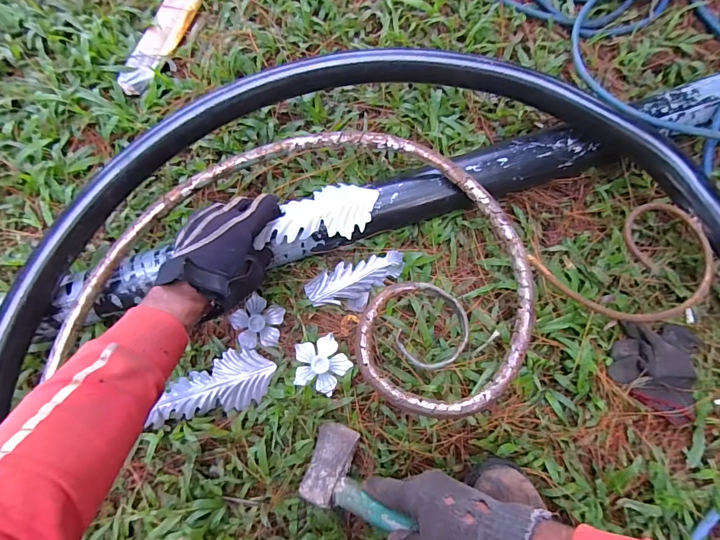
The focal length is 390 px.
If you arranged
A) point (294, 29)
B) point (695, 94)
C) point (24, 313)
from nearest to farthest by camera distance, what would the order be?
point (24, 313)
point (695, 94)
point (294, 29)

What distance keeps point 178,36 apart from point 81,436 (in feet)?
2.114

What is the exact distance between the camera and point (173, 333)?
35.1cm

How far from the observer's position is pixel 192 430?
518 millimetres

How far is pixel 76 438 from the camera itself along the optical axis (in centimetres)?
26.1

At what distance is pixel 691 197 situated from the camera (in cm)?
49.1

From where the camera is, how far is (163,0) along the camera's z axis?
0.652m

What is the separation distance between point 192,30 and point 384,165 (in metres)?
0.402

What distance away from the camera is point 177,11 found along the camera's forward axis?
2.142 ft

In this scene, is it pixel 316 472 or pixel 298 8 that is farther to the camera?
pixel 298 8

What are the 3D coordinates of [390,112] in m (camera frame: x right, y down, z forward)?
(0.048, -0.251, 0.618)

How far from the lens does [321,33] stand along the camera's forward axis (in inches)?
25.73

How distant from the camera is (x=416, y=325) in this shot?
0.536 metres

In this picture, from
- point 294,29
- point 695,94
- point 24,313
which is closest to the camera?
point 24,313

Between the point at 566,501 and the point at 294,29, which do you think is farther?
the point at 294,29

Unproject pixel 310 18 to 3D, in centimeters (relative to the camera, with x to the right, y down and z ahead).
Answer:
(-8.2, -42.3, 65.3)

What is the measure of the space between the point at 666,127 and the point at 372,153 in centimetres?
41.1

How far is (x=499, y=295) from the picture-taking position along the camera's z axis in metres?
0.549

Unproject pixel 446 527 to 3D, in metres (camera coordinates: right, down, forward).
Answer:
(0.083, 0.248, 0.374)

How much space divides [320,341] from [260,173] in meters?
0.276

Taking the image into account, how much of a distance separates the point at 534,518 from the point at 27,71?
36.53 inches

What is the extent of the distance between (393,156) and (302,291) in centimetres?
25.1
